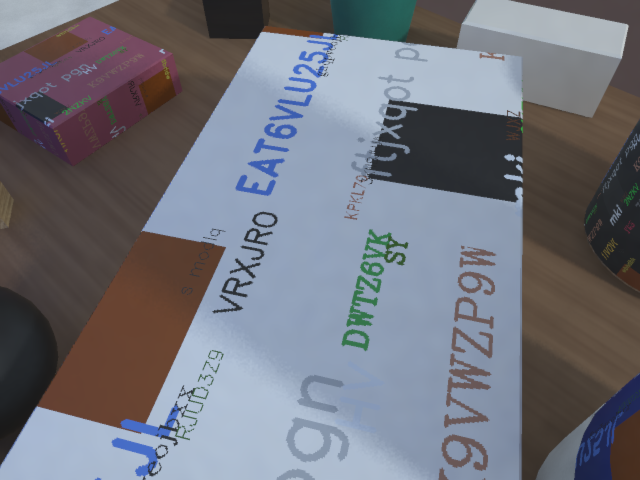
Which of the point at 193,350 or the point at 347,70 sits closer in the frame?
the point at 193,350

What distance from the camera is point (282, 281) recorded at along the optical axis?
150 millimetres

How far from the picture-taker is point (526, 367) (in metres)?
0.20

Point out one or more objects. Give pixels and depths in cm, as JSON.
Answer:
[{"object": "block", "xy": [549, 50], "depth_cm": 27.7}]

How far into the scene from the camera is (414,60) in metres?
0.22

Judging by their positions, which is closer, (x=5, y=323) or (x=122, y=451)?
(x=122, y=451)

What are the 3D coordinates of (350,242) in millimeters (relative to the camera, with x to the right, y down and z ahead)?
(10, 1, 159)

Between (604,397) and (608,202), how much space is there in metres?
0.08

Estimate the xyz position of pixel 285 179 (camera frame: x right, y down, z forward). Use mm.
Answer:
(-12, -21, 177)

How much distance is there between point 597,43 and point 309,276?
8.83 inches

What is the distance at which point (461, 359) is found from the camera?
0.13 metres

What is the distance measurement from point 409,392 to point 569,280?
13.3 centimetres

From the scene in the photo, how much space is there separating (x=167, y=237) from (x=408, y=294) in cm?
7.7

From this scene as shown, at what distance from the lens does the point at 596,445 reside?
0.13 m

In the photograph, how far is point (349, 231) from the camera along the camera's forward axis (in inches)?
6.37

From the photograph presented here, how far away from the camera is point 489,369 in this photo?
13.2cm

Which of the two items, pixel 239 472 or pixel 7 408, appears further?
pixel 7 408

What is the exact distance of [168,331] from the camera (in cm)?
14.0
